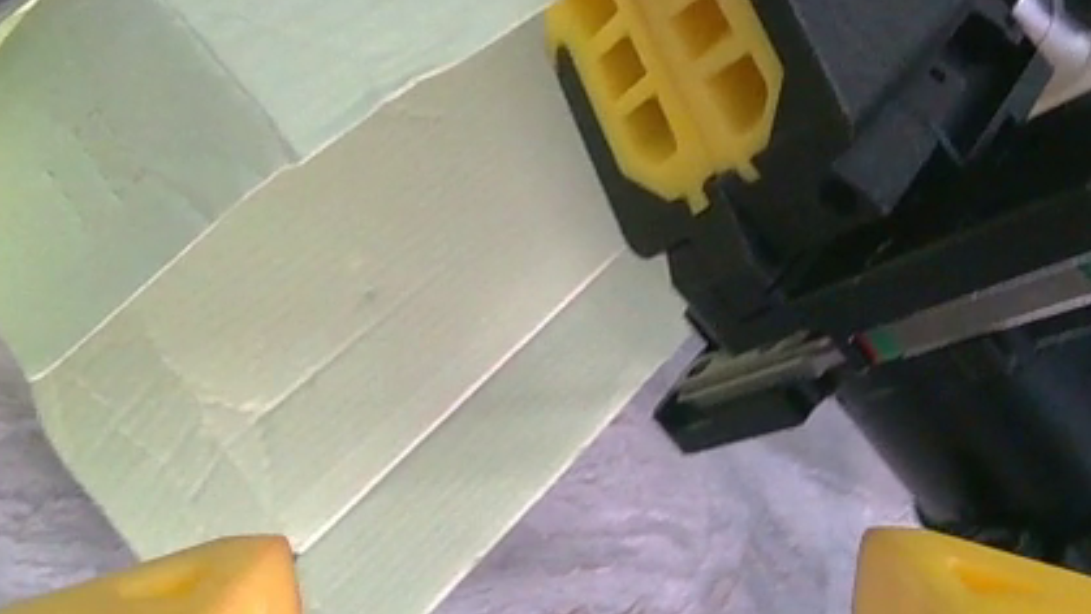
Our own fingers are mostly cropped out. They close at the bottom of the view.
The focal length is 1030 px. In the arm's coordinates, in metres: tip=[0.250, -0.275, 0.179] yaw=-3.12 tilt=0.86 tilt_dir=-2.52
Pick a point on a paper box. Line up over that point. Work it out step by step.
Paper box: at (311, 230)
Spot straight below the gripper: (39, 373)
Offset right in the picture ≈ 0.063 m
Offset up in the picture ≈ 0.028 m
Picture right, in the arm's axes = (cos(yaw), sin(yaw)) = (cos(-3.12), sin(-3.12)) = (-1.000, -0.022)
Picture up, in the arm's axes = (-sin(yaw), cos(yaw)) = (0.022, -1.000)
Move = offset right × picture right + offset up × picture up = 0.063 × (-1.000, -0.022) + 0.028 × (0.022, -1.000) = (-0.062, -0.029) m
New position = tip + move = (0.250, -0.275) + (-0.062, -0.029) = (0.188, -0.304) m
Distance to move = √((-0.062)² + (-0.029)²) = 0.068 m
Lined up already (within 0.02 m)? 0.068 ≥ 0.02, so no
